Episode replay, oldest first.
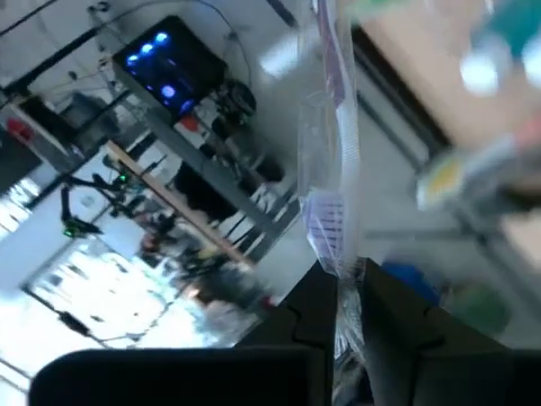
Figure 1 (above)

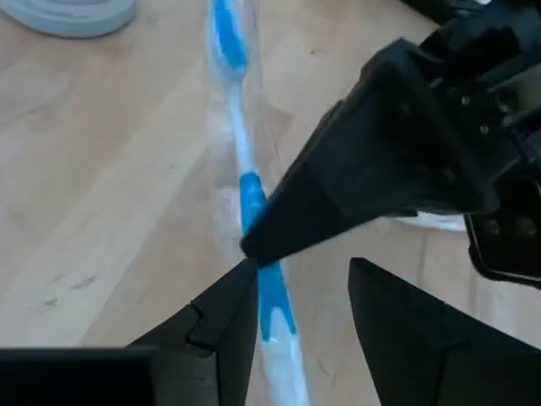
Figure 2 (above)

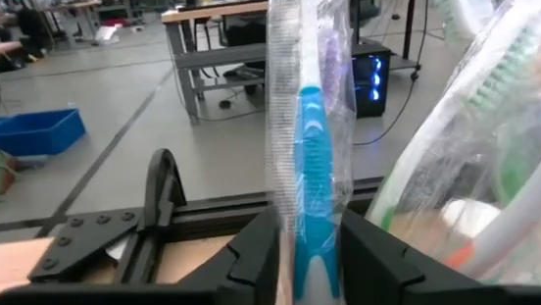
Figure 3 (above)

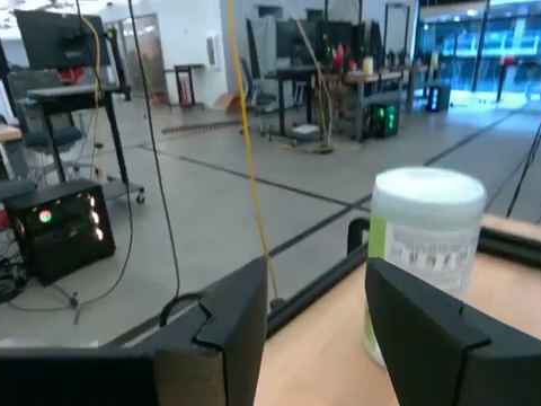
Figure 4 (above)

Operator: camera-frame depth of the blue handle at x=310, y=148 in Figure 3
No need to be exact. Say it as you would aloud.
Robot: ten centimetres
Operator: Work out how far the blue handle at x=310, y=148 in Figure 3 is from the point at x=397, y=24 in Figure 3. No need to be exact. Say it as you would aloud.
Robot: three hundred sixty-one centimetres
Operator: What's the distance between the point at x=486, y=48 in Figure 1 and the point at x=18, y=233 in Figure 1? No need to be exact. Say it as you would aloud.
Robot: three hundred forty-eight centimetres
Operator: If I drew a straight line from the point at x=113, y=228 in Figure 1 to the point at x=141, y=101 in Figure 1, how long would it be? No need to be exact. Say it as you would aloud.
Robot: one hundred ten centimetres
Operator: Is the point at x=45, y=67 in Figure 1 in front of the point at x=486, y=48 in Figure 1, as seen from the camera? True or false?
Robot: false
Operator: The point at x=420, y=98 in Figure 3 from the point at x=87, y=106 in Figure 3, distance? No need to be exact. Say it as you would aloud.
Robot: three hundred ten centimetres
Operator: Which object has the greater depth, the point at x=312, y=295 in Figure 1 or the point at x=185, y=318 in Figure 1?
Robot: the point at x=185, y=318 in Figure 1
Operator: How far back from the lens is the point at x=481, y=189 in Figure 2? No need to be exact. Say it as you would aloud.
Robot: eleven centimetres
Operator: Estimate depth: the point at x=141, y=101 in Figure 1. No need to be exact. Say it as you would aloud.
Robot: two hundred thirty-eight centimetres
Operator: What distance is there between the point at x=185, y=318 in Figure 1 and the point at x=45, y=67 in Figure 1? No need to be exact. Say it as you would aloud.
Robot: two hundred twenty-six centimetres
